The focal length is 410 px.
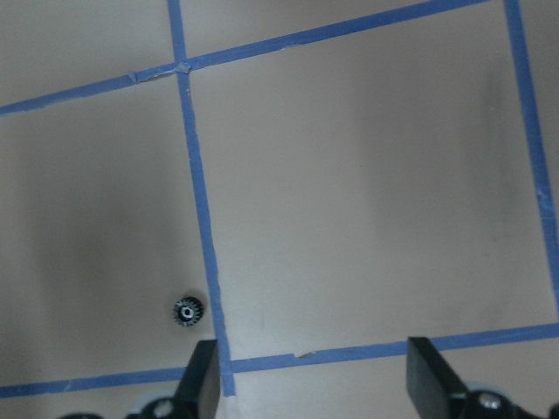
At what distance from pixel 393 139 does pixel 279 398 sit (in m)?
0.212

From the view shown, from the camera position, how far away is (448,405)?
112 mm

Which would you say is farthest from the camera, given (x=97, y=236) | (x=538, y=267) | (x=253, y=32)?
(x=97, y=236)

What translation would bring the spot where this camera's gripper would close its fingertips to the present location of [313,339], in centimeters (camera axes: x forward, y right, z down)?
(14.5, 1.2, 4.0)

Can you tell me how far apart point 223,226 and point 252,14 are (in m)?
0.164

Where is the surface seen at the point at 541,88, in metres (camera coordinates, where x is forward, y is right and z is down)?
(0.279, 0.180, -0.084)

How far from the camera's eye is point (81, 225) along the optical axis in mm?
334

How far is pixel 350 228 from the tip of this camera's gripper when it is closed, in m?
0.152

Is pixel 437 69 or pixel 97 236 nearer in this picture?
pixel 437 69

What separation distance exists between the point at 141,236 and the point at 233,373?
5.13 inches

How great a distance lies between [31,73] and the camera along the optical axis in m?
0.341

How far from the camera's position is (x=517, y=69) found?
282 mm

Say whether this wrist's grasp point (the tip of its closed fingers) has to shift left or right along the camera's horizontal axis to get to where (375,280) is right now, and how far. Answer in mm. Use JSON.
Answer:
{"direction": "right", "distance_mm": 57}

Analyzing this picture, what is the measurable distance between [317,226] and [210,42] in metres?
0.165

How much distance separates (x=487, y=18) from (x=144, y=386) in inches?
14.92

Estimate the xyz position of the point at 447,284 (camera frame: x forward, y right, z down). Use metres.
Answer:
(0.290, 0.119, 0.053)

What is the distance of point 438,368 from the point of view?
0.125 meters

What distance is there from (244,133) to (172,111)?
6.1 cm

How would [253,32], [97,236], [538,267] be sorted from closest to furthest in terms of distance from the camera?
[538,267]
[253,32]
[97,236]

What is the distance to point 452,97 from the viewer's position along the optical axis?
0.946 ft

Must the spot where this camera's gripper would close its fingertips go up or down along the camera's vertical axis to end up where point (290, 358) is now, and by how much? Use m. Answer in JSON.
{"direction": "down", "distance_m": 0.055}

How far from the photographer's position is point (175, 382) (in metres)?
0.322

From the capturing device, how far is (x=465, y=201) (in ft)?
0.944

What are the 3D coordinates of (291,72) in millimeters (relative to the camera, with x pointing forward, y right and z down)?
(306, 8, -104)

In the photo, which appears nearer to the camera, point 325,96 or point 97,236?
point 325,96

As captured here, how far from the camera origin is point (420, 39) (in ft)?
0.957
